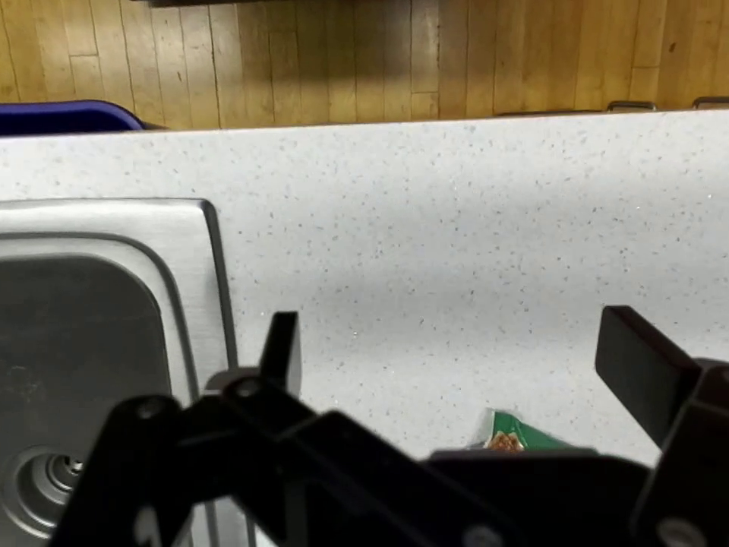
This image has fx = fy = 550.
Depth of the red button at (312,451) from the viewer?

not in the image

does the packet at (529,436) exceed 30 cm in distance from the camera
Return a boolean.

true

